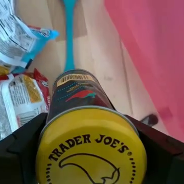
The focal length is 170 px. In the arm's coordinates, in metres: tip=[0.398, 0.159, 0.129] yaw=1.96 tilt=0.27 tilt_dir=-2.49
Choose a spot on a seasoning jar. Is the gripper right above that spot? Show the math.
Seasoning jar: at (81, 128)
Where the gripper would land: (84, 121)
Gap right in the picture ≈ -0.002 m
Gap up in the picture ≈ 0.011 m (measured in the arm's xy plane; from this camera angle, the point appears below the landing spot)
Picture right, in the arm's axes = (cos(yaw), sin(yaw)) = (cos(1.96), sin(1.96)) = (-0.379, 0.925)
Picture up, in the arm's axes = (-sin(yaw), cos(yaw)) = (-0.925, -0.379)
Move = gap right * picture right + gap up * picture up = -0.002 * (-0.379, 0.925) + 0.011 * (-0.925, -0.379) = (-0.009, -0.006) m
Goal = tip + move = (0.398, 0.159) + (-0.009, -0.006) = (0.389, 0.153) m
Distance to move = sqrt((-0.009)^2 + (-0.006)^2) = 0.011 m
Lined up (within 0.02 m)? 0.011 < 0.02, so yes
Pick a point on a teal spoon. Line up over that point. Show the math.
Teal spoon: at (69, 35)
Where the gripper would land: (84, 121)
Gap right in the picture ≈ -0.018 m
Gap up in the picture ≈ 0.085 m
Picture right, in the arm's axes = (cos(yaw), sin(yaw)) = (cos(1.96), sin(1.96)) = (-0.379, 0.925)
Picture up, in the arm's axes = (-sin(yaw), cos(yaw)) = (-0.925, -0.379)
Move = gap right * picture right + gap up * picture up = -0.018 * (-0.379, 0.925) + 0.085 * (-0.925, -0.379) = (-0.072, -0.049) m
Goal = tip + move = (0.398, 0.159) + (-0.072, -0.049) = (0.326, 0.110) m
Distance to move = sqrt((-0.072)^2 + (-0.049)^2) = 0.087 m
Lined up before the move (within 0.02 m)? 0.087 >= 0.02, so no
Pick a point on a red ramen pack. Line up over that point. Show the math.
Red ramen pack: at (8, 104)
Where the gripper would land: (84, 121)
Gap right in the picture ≈ -0.092 m
Gap up in the picture ≈ -0.005 m (measured in the arm's xy plane; from this camera angle, the point appears above the landing spot)
Picture right, in the arm's axes = (cos(yaw), sin(yaw)) = (cos(1.96), sin(1.96)) = (-0.379, 0.925)
Picture up, in the arm's axes = (-sin(yaw), cos(yaw)) = (-0.925, -0.379)
Move = gap right * picture right + gap up * picture up = -0.092 * (-0.379, 0.925) + (-0.005) * (-0.925, -0.379) = (0.039, -0.083) m
Goal = tip + move = (0.398, 0.159) + (0.039, -0.083) = (0.437, 0.076) m
Distance to move = sqrt(0.039^2 + (-0.083)^2) = 0.092 m
Lined up before the move (within 0.02 m)? 0.092 >= 0.02, so no
